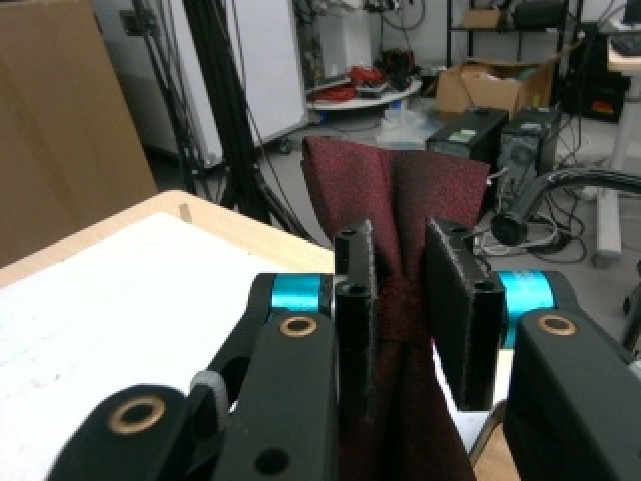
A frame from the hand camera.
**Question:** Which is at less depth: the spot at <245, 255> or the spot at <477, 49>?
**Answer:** The spot at <245, 255>.

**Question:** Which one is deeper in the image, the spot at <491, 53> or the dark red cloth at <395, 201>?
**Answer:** The spot at <491, 53>.

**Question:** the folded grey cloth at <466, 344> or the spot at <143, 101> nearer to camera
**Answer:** Not in view.

